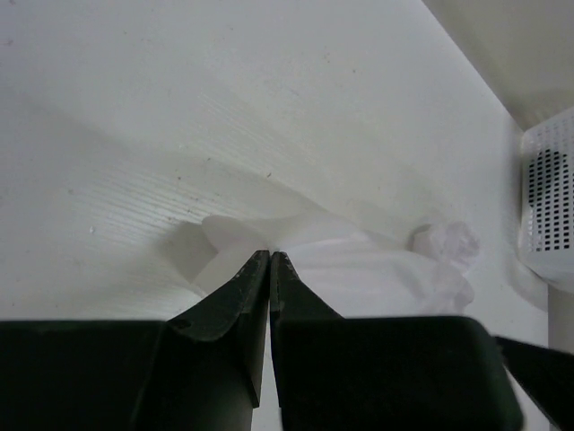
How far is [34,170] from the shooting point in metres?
0.192

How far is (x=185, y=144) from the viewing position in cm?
24.9

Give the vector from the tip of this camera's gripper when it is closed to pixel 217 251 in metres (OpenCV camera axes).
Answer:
(-0.041, 0.006, 0.106)

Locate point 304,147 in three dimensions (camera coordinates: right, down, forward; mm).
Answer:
(22, -66, 320)

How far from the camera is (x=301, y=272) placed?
11.87 inches

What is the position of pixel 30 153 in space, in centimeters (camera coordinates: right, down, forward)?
(-13.8, -3.7, 19.1)

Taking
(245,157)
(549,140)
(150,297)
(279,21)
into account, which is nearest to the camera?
(150,297)

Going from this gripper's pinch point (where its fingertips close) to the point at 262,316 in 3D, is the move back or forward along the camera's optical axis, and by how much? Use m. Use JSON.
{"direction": "back", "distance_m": 0.029}

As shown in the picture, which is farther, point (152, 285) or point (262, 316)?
point (152, 285)

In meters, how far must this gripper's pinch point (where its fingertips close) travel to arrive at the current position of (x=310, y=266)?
0.164

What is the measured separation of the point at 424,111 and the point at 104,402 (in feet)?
1.663

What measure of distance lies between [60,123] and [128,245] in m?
0.081

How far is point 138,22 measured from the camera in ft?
0.774

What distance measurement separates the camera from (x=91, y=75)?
0.215 m

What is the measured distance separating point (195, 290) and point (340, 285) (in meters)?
0.142

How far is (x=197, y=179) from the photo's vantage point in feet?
0.827

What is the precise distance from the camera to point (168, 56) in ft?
0.810

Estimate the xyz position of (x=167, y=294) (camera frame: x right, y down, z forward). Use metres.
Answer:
(-0.075, 0.048, 0.230)

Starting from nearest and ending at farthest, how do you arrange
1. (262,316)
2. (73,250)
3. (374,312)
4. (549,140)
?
(262,316) → (73,250) → (374,312) → (549,140)

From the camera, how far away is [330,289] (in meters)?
0.319

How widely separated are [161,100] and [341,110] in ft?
0.614

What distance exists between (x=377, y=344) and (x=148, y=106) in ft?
0.793

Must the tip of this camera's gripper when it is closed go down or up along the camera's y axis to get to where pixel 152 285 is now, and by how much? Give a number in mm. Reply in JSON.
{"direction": "down", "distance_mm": 25}

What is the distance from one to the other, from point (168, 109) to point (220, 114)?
0.041 metres

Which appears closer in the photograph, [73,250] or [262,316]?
[262,316]

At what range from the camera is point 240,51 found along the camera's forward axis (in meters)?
0.286

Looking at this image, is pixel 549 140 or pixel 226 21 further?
pixel 549 140
